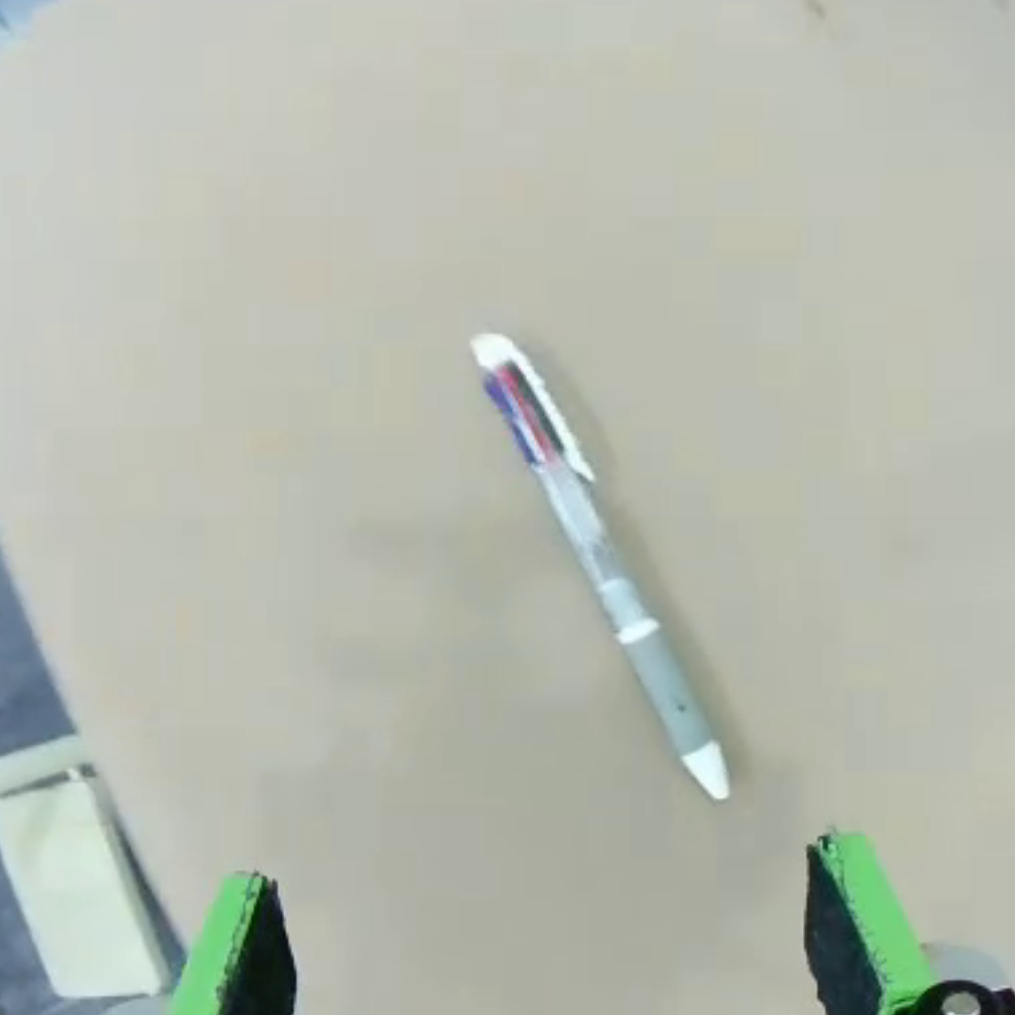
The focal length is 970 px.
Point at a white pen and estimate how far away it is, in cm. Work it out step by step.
Location: (602, 564)
Edge pixels: (488, 334), (730, 792)
Apparent size = √((730 − 488)² + (792 − 334)²) = 518 px
True size ≈ 14.2 cm
Depth = focal length × true size / apparent size = 970 × 14.2 / 518 = 26.6 cm
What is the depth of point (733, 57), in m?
0.24
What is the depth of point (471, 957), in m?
0.28
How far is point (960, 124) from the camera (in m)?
0.23
